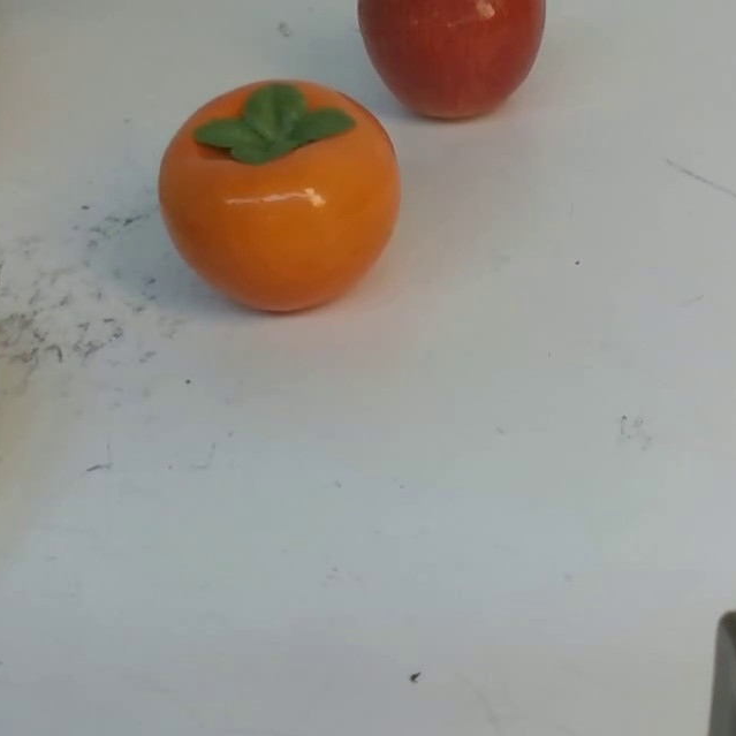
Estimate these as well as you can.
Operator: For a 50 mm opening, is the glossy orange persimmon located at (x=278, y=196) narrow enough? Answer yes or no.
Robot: No
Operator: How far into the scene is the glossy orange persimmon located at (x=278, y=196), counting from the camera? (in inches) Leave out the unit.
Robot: 13.1
